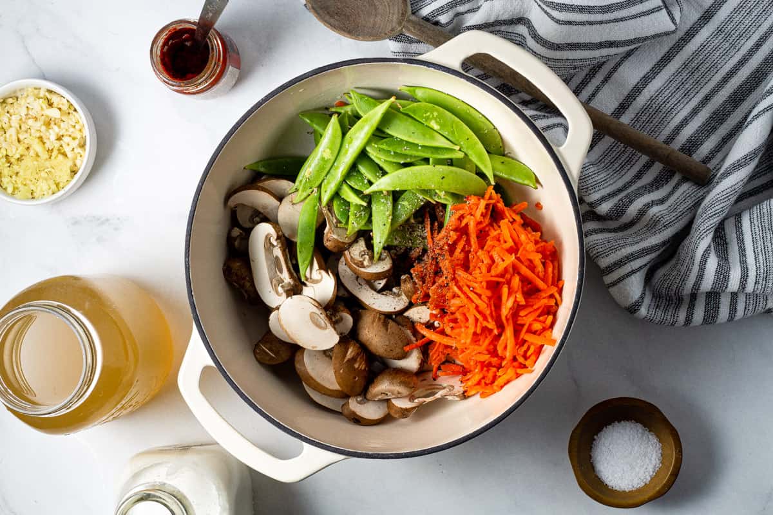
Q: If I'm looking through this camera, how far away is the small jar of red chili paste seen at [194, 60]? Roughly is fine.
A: Approx. 28 inches
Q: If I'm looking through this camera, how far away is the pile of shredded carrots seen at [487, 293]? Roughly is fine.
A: Approx. 24 inches
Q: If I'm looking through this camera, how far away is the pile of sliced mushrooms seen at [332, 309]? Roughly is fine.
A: Approx. 26 inches
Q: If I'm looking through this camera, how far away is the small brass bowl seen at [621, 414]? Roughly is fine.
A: Approx. 28 inches
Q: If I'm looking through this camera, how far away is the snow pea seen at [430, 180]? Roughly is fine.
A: Approx. 25 inches
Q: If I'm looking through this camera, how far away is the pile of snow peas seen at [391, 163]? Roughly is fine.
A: Approx. 25 inches
